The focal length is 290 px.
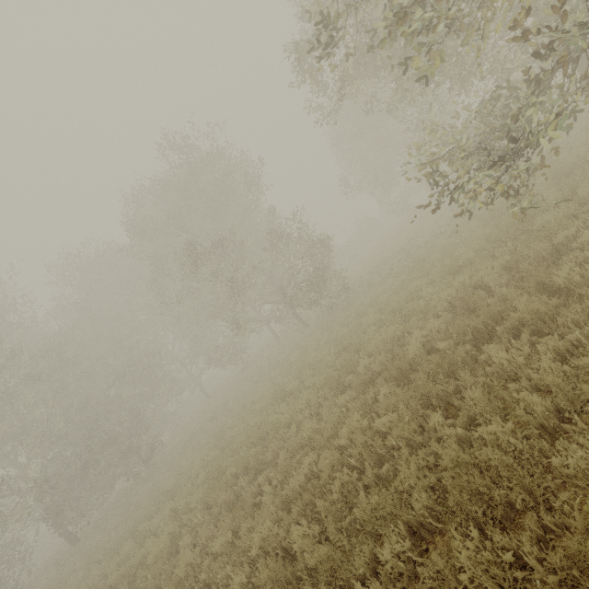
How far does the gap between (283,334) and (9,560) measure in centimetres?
2220

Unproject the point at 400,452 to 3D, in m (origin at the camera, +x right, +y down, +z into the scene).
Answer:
(1.68, 2.50, 4.67)

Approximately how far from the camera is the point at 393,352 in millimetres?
7559

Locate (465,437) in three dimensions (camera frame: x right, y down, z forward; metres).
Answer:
(2.43, 2.03, 4.18)

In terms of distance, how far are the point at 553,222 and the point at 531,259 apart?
5.04 feet

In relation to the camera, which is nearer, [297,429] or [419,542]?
[419,542]

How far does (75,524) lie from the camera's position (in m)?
16.7

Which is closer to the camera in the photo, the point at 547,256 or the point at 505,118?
the point at 547,256

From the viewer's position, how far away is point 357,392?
749cm

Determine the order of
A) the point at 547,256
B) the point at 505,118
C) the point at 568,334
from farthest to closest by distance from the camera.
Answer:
the point at 505,118, the point at 547,256, the point at 568,334

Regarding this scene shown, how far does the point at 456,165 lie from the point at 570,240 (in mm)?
2883

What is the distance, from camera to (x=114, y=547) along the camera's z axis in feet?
38.7

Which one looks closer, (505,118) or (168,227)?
(505,118)

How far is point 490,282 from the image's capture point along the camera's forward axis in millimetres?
6906

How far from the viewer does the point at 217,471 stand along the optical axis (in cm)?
983

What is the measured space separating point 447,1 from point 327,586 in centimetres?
813

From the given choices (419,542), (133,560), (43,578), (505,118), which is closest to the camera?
(419,542)

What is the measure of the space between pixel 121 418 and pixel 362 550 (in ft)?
67.7

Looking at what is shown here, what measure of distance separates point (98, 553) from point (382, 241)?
1157 inches

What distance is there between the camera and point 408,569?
3379mm

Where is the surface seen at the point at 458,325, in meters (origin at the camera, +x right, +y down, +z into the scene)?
(3.29, 0.62, 5.90)

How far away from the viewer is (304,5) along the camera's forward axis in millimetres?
6766
